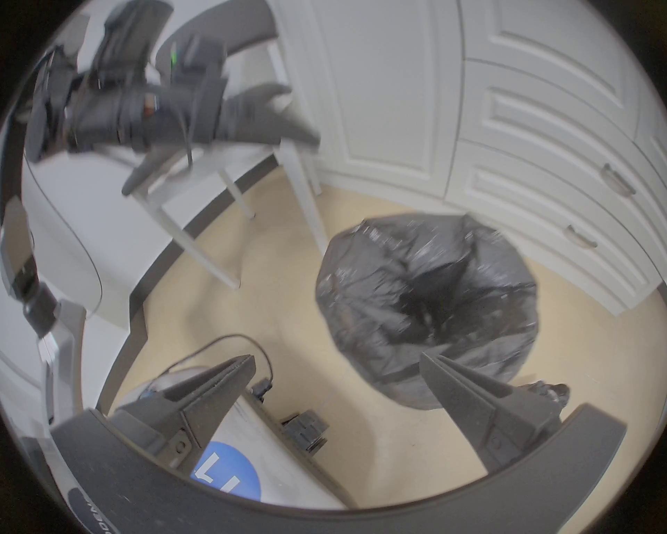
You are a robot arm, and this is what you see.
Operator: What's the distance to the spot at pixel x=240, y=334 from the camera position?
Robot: 18.4 inches.
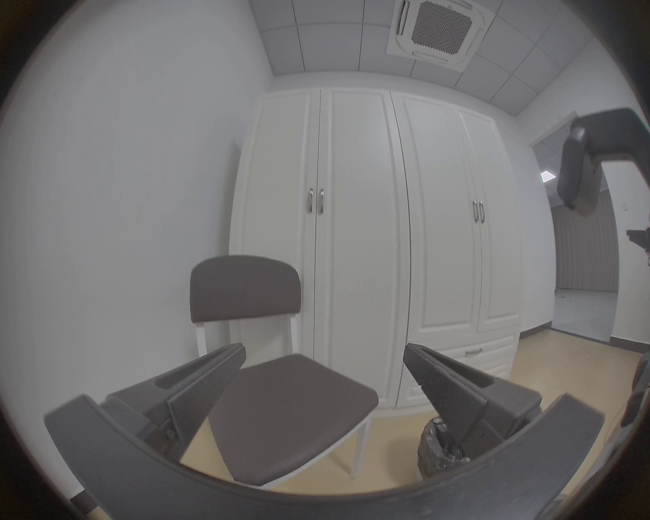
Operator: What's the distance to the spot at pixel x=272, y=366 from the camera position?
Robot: 20.3 inches.
